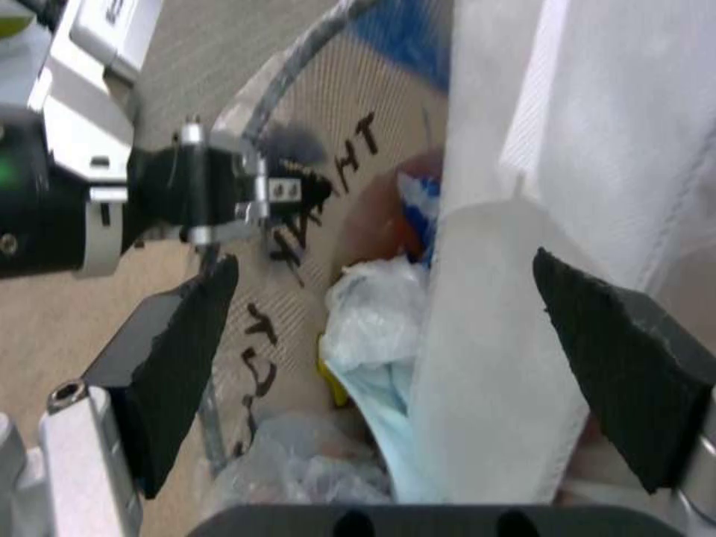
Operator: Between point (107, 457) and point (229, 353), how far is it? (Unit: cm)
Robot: My estimate is 13.9 cm.
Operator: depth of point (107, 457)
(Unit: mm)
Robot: About 62 mm from the camera.
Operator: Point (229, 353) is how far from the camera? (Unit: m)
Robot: 0.198 m from the camera.
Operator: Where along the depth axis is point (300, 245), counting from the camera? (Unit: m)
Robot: Roughly 0.237 m.
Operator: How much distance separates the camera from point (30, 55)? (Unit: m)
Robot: About 0.767 m.
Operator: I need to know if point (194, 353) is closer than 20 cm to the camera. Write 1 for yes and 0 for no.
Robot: 1
